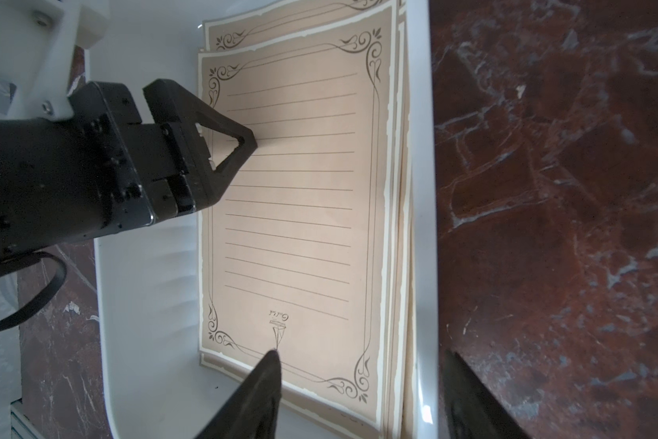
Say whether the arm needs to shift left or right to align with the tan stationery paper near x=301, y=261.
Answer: Left
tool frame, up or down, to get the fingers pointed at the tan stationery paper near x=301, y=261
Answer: Down
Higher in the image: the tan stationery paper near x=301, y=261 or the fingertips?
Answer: The tan stationery paper near x=301, y=261
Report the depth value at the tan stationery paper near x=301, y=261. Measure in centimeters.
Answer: 20.4 cm
